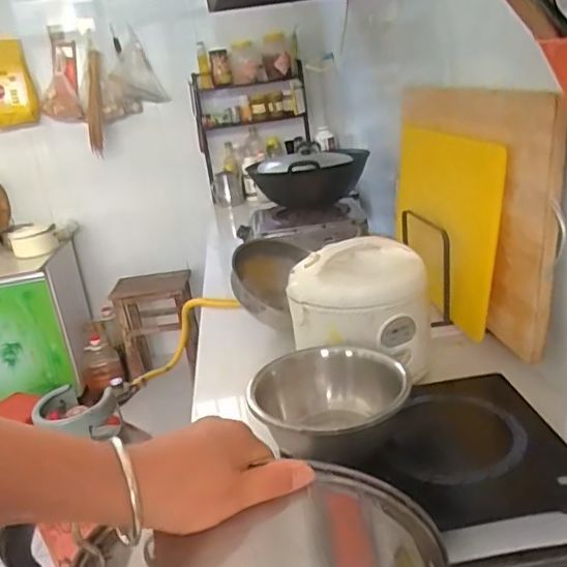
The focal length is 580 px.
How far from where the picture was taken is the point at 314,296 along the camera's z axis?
0.96 m

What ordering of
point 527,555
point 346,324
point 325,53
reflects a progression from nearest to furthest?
point 527,555, point 346,324, point 325,53

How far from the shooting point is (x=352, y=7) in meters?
2.12

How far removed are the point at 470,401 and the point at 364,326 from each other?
19.6 centimetres

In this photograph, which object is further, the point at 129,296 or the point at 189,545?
the point at 129,296

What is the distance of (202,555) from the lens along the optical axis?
362 millimetres

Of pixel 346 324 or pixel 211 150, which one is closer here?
pixel 346 324

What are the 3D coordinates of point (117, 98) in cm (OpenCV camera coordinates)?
(-76.7, -85.3, 267.4)

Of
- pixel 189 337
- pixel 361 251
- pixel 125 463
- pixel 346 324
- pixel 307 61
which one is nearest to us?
pixel 125 463

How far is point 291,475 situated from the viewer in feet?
1.23

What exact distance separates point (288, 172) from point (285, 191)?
115 millimetres

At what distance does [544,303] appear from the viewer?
89.0 centimetres

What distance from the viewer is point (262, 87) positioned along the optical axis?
280.3 centimetres

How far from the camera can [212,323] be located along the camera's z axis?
1.53 metres

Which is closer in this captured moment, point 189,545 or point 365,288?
point 189,545

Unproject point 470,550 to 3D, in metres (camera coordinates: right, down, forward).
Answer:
(0.211, 0.301, 0.653)

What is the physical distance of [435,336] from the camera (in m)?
1.11

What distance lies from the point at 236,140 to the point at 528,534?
249.8 centimetres

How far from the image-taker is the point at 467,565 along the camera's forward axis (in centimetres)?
63.9

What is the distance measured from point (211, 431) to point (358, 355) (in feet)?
1.61

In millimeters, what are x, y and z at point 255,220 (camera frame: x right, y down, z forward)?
(-96, -212, 1960)

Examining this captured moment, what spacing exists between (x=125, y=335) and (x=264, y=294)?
1.53 metres

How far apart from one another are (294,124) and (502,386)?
2.12 metres
